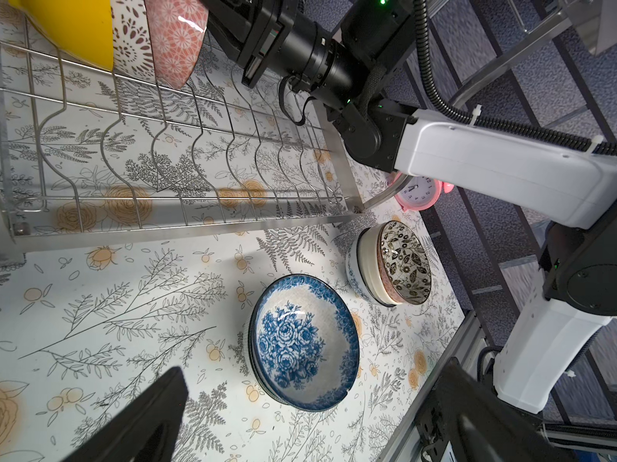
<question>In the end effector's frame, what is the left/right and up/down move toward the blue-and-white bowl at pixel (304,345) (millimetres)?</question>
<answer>6 millimetres left and 153 millimetres down</answer>
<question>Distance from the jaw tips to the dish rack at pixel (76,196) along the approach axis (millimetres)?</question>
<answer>around 152 millimetres</answer>
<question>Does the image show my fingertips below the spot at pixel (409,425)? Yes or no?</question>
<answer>no</answer>
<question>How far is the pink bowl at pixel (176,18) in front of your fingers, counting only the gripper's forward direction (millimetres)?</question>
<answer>around 209 millimetres</answer>
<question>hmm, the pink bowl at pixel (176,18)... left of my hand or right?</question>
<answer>left</answer>
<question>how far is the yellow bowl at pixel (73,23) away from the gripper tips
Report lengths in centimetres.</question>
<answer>around 28.0 centimetres</answer>
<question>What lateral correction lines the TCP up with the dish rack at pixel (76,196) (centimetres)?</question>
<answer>20.4 centimetres left</answer>
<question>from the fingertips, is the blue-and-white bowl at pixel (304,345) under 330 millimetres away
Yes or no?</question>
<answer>yes</answer>
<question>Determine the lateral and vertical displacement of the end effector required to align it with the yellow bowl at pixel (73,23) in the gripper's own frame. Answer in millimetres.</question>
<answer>176 millimetres left and 129 millimetres up</answer>
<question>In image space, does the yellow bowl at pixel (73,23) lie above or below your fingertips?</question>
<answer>above</answer>
